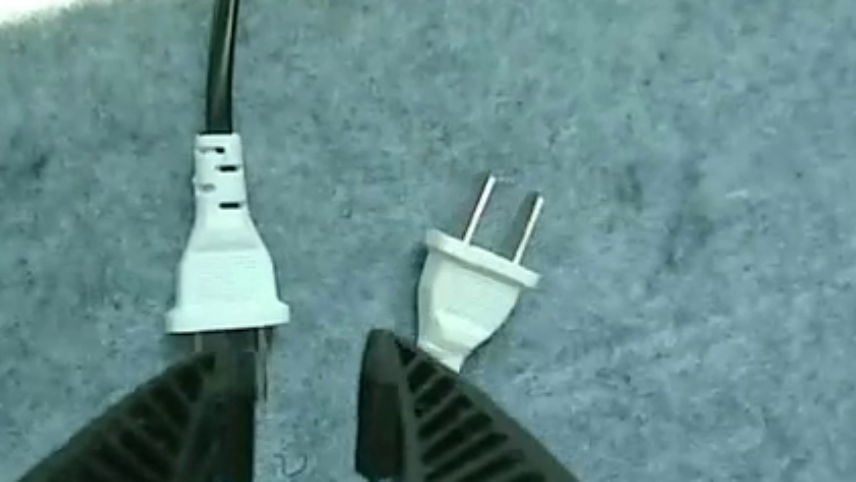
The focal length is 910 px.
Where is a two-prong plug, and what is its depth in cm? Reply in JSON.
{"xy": [470, 285], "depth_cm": 20.3}
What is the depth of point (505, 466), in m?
0.101
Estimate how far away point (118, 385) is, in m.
0.193
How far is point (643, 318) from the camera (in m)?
0.215
